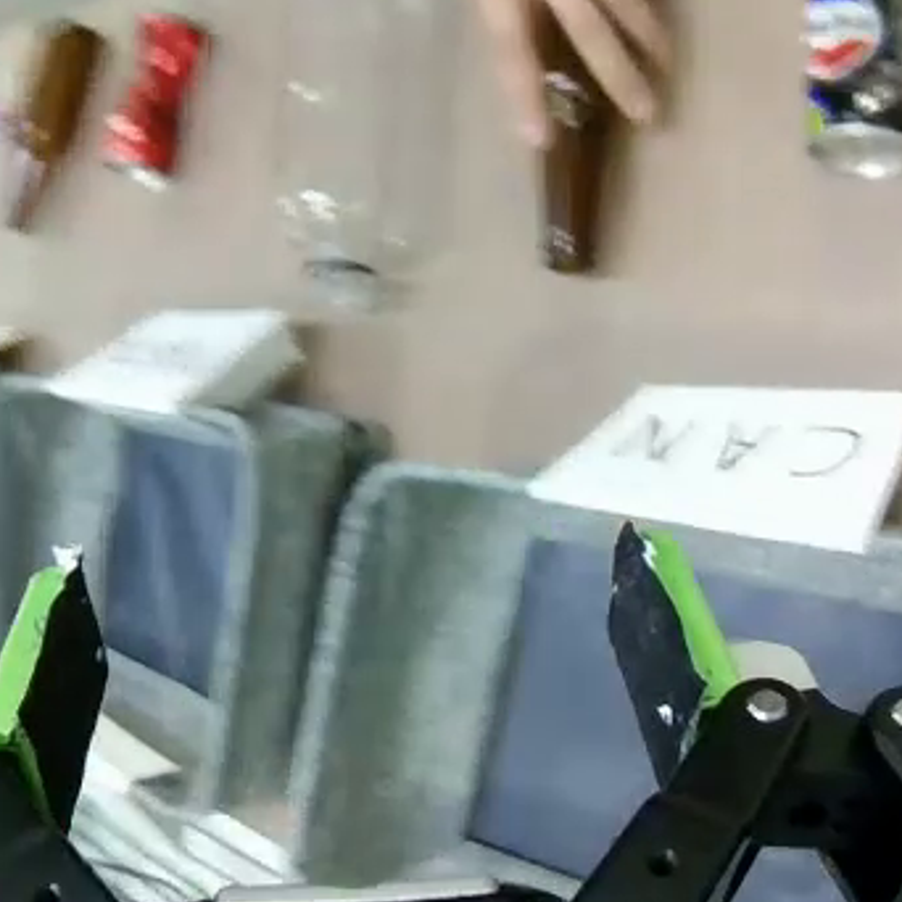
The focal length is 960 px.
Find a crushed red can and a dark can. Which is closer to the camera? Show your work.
Crushed red can: at (141, 146), depth ≈ 69.0 cm
Dark can: at (861, 133), depth ≈ 33.4 cm
Comparison: 33.4 < 69.0
Closer: dark can
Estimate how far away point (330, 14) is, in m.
0.63
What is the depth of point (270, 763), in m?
0.48
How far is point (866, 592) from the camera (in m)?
0.33
